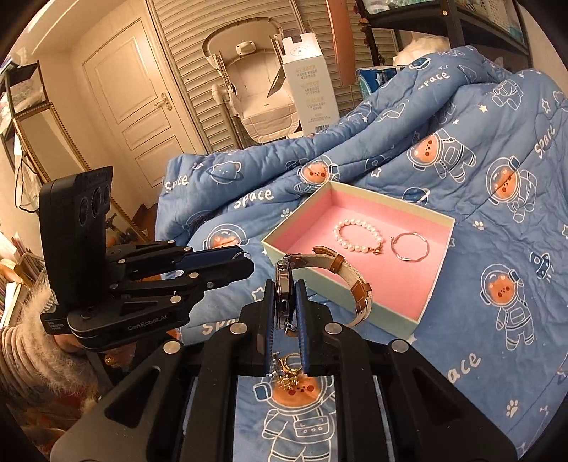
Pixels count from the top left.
[INFO] estimated depth of the spot at (101, 257) (cm): 12.7
[INFO] more distant: the spot at (242, 233) or the spot at (362, 358): spot at (242, 233)
[INFO] the spot at (261, 169) camera depth (cm): 37.6
